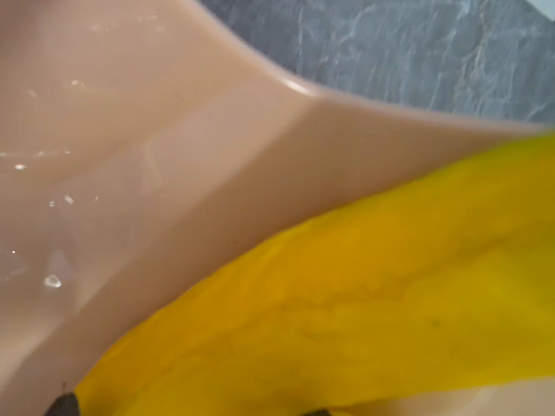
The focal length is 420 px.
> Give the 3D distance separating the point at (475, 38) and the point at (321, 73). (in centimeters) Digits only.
4.9
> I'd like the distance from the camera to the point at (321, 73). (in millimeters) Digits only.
123
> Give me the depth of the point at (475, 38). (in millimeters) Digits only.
139
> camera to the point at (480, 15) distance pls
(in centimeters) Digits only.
13.8
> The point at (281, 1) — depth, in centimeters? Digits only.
11.4
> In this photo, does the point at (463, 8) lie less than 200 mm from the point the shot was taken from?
yes
